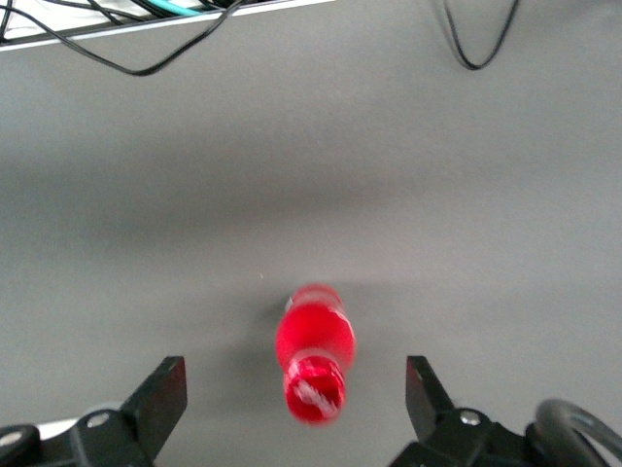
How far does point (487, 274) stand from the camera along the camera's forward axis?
352 mm

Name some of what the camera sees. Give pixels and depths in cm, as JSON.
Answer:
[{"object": "bottle", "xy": [316, 342], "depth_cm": 20.4}]

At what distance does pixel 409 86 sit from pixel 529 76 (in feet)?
0.379

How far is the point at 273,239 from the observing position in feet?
1.146

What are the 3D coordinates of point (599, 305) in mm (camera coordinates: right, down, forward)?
(270, 68, 354)

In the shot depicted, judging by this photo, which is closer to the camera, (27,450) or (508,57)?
(27,450)

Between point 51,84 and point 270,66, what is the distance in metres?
0.205

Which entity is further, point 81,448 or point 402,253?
point 402,253

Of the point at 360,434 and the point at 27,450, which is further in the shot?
the point at 360,434

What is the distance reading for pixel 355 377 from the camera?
35.0cm

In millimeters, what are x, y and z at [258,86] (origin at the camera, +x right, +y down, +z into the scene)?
(-54, -138, 349)

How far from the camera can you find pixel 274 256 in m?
0.349

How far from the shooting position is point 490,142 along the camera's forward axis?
0.353 metres

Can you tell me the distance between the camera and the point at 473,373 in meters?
0.351

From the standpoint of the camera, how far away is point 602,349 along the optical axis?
1.159ft

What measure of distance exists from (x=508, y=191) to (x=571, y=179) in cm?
6.3

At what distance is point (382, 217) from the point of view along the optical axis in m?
0.351

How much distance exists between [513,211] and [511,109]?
0.097m
